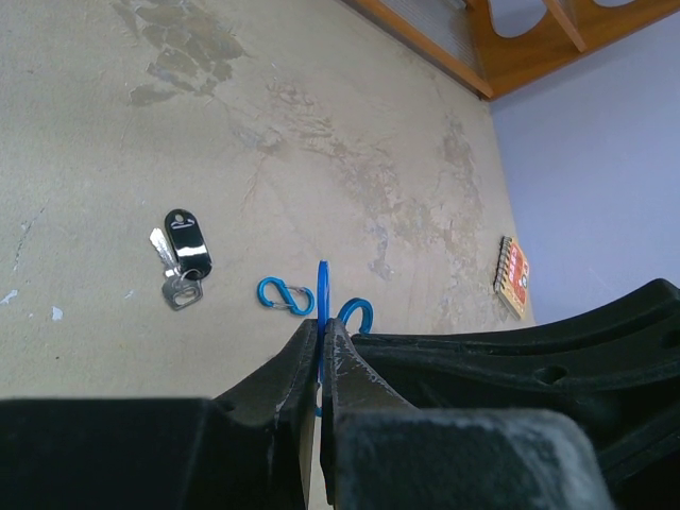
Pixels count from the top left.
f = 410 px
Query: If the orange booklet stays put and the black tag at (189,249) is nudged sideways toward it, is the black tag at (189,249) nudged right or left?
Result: right
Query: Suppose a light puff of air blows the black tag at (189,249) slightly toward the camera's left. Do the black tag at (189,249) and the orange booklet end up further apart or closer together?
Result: further apart
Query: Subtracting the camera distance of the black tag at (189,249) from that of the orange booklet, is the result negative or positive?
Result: positive
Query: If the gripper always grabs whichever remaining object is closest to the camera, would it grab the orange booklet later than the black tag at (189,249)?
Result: yes
